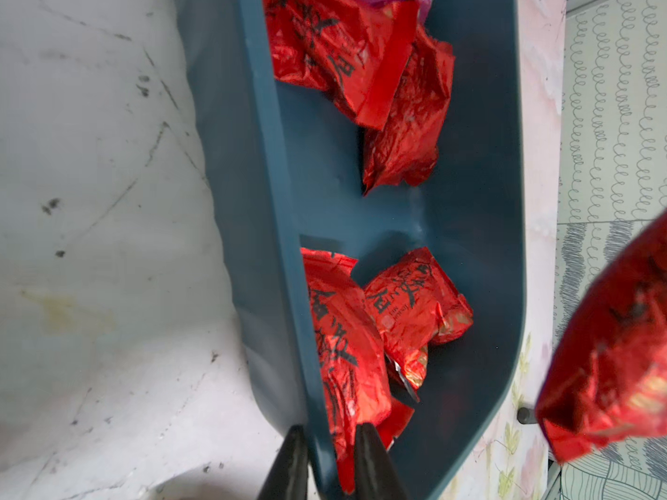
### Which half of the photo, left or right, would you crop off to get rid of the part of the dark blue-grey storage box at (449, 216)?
right

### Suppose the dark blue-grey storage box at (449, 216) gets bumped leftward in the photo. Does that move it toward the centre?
yes

